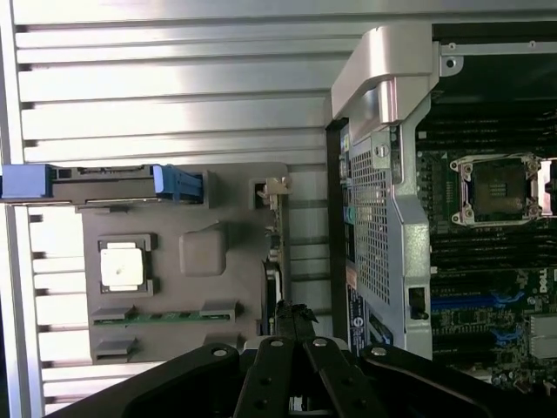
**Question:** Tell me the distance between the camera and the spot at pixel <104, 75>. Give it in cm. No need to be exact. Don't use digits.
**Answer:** Thirty-six centimetres

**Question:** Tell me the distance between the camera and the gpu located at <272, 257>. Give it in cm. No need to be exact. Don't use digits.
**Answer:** Thirty centimetres

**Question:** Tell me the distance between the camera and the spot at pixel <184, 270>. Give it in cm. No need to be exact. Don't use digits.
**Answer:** Twenty-three centimetres

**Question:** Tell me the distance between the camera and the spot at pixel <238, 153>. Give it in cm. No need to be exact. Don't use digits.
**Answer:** Thirty-seven centimetres

